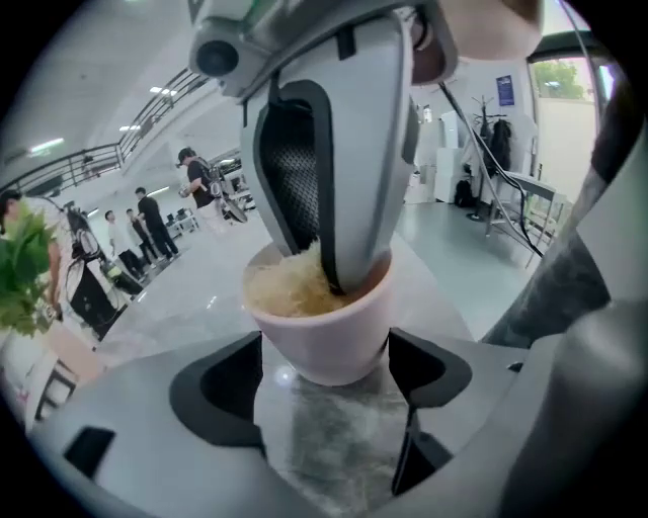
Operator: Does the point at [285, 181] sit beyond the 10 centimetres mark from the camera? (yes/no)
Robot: no
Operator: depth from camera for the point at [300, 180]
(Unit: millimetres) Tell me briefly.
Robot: Along the camera's viewing axis, the point at [300, 180] is 86 millimetres out.
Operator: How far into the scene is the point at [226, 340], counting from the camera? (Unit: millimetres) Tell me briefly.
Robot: The range from the camera to the point at [226, 340] is 135 millimetres.
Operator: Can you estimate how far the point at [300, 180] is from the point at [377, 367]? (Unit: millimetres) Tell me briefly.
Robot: Measured in 3D, the distance from the point at [377, 367] to the point at [300, 180] is 144 millimetres.
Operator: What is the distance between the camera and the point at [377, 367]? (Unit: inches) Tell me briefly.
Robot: The range from the camera to the point at [377, 367] is 3.9 inches.
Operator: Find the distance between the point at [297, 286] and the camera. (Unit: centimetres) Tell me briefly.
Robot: The estimated depth of the point at [297, 286] from the camera is 6.6 centimetres.
